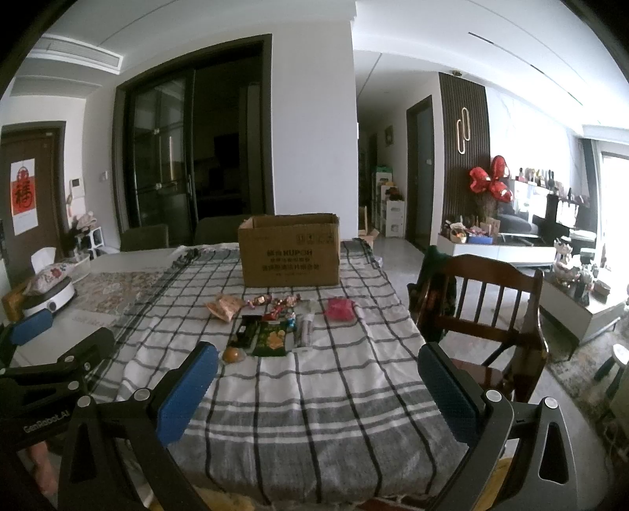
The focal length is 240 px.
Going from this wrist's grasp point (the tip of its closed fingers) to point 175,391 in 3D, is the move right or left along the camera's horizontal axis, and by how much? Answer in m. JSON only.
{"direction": "left", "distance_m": 0.051}

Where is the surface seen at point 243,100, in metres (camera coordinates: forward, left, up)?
(1.542, 0.609, 1.383)

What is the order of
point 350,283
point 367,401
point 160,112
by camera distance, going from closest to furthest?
point 367,401, point 350,283, point 160,112

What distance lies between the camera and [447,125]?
2038mm

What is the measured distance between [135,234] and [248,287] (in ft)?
3.10

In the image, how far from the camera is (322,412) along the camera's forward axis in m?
0.26

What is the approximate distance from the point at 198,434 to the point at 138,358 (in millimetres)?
200

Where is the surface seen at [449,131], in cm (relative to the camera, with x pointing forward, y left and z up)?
(206.3, -144.9, 153.5)

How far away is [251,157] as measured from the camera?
1.72m

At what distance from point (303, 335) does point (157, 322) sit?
32.9 centimetres

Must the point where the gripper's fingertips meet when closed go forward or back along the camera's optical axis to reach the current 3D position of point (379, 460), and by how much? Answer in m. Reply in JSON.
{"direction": "forward", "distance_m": 0.064}

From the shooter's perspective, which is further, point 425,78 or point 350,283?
point 425,78

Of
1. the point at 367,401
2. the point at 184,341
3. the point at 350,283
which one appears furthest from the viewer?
the point at 350,283

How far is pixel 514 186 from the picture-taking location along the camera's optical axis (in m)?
2.16

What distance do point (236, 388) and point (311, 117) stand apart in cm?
168.4

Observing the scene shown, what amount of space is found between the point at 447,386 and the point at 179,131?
2.24 m

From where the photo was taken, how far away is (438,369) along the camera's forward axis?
0.09 m

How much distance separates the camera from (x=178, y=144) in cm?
157.9

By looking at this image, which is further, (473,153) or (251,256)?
(473,153)

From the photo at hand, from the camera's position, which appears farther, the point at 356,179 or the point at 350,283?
the point at 356,179

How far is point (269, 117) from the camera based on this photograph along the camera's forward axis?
1.44 metres

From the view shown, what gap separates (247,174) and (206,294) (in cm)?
149.8

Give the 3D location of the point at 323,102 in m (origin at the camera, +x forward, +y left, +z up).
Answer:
(1.402, -0.035, 1.177)

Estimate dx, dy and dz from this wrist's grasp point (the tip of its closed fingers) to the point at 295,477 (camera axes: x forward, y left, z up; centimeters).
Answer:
(5.0, 2.4, -17.3)

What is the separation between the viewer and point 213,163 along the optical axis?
171.0cm

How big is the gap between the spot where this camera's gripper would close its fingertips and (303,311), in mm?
362

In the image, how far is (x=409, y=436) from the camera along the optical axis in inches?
8.53
